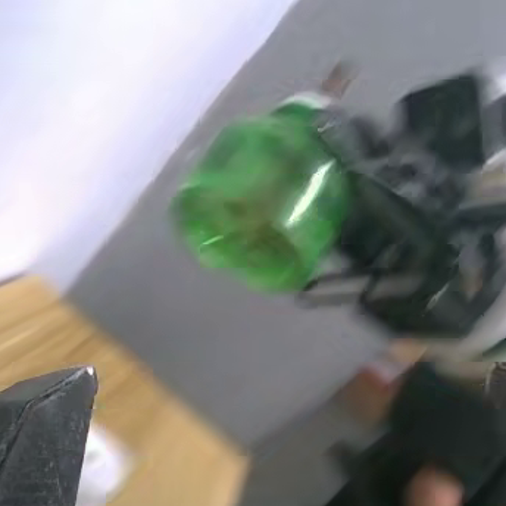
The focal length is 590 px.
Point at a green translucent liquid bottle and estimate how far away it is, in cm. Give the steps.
Location: (262, 209)
Opposite edges: (222, 268), (314, 130)
Size in pixels = sqrt((314 - 222)^2 + (268 - 130)^2) = 166 px
Real size: about 5.3 cm
Depth = focal length * real size / size in pixels = 590 * 5.3 / 166 = 18.8 cm
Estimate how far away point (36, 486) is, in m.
0.074
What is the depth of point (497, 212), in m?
0.213
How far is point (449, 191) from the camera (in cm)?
21.9
